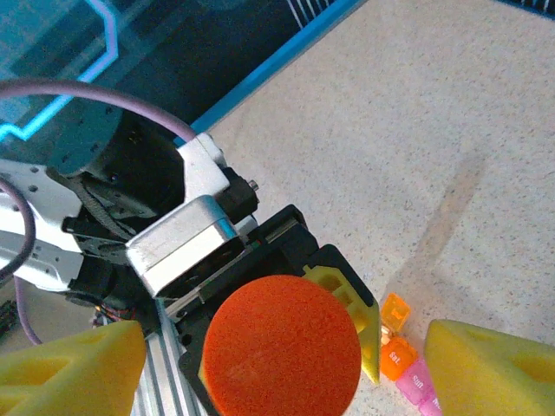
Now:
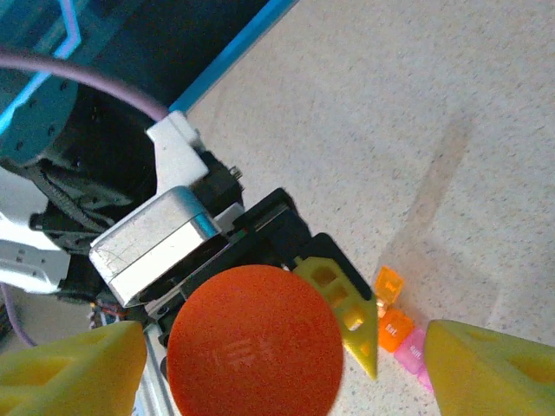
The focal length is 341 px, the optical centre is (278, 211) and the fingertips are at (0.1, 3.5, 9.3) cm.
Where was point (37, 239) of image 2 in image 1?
[63, 240]
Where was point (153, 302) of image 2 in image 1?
[175, 301]
